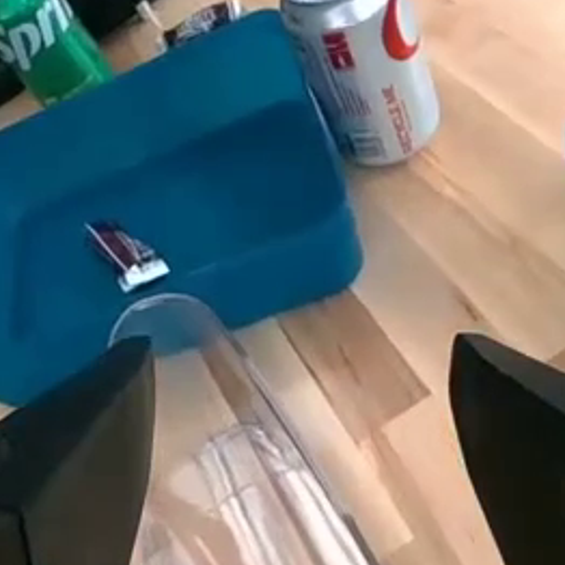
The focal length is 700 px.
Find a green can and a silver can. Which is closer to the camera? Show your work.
Green can: at (33, 31), depth ≈ 49.7 cm
Silver can: at (346, 3), depth ≈ 33.1 cm
Depths: 33.1 < 49.7
Closer: silver can
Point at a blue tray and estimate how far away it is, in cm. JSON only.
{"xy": [186, 154], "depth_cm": 49.4}
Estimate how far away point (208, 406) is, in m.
0.375
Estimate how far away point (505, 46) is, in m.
0.437
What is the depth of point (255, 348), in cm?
38.4
